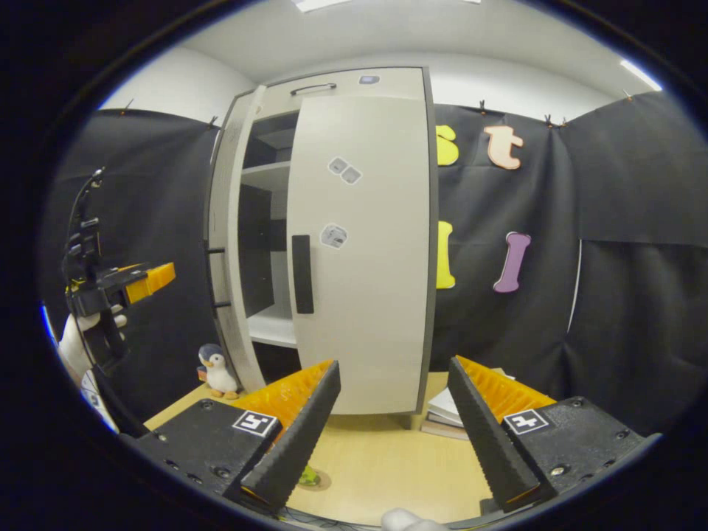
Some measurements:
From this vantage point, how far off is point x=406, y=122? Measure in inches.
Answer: Somewhere near 14.5 inches.
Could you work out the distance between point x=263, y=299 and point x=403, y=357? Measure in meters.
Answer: About 0.509 meters.
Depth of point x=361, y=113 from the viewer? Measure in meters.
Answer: Estimated at 0.371 meters.
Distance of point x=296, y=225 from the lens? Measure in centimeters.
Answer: The depth is 39.3 centimeters.
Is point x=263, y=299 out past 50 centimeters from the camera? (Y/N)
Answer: Y
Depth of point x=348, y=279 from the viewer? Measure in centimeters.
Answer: It's 41.0 centimeters away.
